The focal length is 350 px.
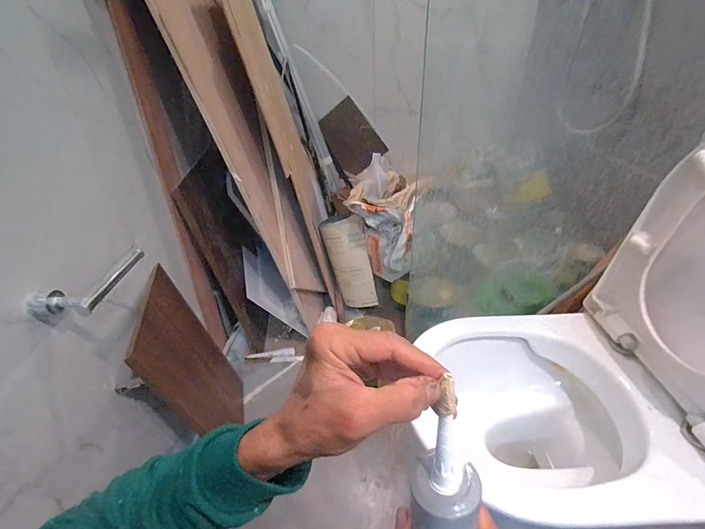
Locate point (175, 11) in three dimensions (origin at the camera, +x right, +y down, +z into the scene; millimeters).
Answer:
(-384, -548, 757)

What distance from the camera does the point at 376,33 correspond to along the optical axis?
4.706ft

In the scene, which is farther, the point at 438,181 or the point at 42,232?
the point at 438,181

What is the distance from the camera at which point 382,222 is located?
3.599ft

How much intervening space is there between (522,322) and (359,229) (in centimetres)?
64.4

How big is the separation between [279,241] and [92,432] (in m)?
0.607

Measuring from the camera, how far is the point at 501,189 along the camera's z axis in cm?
139.9

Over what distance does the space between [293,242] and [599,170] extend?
831mm

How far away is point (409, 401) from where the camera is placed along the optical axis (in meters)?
0.203

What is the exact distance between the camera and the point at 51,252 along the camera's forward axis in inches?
24.89

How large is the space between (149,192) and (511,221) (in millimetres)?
1121

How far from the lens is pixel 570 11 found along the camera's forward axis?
105.2 centimetres

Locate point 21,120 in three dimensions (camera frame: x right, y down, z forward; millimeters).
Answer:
(-492, -214, 519)

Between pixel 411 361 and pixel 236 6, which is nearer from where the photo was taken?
pixel 411 361

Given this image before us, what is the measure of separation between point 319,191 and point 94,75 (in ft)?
2.946

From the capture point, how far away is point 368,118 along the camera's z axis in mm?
1599

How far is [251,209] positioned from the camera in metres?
0.926

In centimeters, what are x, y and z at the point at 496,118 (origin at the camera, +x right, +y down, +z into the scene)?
(61.0, -61.8, 148.3)

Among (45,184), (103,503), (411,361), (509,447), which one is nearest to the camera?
(411,361)

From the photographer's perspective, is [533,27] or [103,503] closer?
[103,503]

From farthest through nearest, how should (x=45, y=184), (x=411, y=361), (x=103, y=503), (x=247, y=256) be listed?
(x=247, y=256) > (x=45, y=184) > (x=103, y=503) > (x=411, y=361)

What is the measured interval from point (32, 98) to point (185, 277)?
20.28 inches

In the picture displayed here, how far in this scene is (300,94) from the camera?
1.442 m
